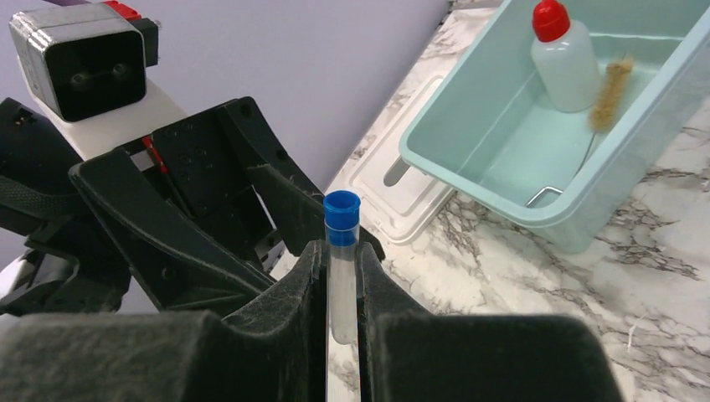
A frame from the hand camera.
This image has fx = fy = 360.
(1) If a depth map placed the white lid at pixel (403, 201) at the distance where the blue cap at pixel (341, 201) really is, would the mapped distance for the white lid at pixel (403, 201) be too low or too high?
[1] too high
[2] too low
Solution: [2]
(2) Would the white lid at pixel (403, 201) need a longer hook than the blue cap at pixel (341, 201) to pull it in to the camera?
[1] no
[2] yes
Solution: [2]
